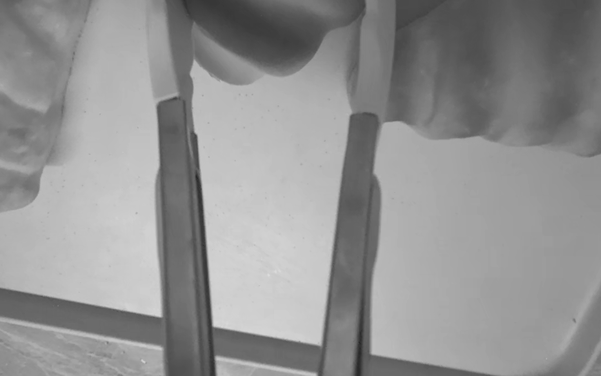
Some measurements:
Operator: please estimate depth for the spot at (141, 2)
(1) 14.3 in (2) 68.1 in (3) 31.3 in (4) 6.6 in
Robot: (4) 6.6 in
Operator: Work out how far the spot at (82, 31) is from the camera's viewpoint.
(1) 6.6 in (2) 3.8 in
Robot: (1) 6.6 in
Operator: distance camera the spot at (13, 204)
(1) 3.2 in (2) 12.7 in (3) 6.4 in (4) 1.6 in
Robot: (3) 6.4 in
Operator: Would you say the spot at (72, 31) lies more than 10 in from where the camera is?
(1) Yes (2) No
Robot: (2) No
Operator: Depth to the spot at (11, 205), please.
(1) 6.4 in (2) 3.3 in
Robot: (1) 6.4 in
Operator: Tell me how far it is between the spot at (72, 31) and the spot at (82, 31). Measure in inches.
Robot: 0.4 in
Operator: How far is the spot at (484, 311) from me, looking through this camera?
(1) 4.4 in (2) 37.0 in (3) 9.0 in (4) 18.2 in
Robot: (3) 9.0 in
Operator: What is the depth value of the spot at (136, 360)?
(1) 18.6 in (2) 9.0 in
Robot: (2) 9.0 in
